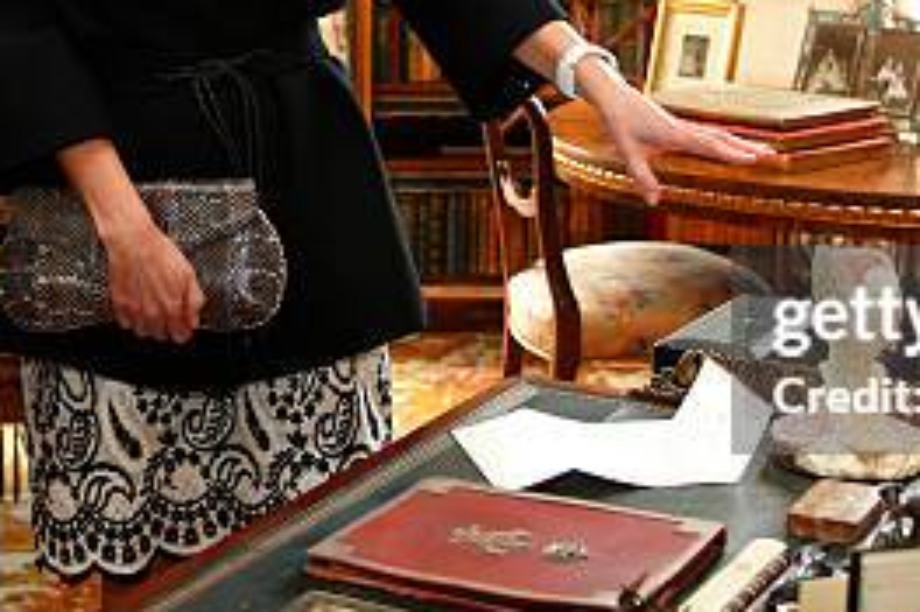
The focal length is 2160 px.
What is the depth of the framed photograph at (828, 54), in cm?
411.7
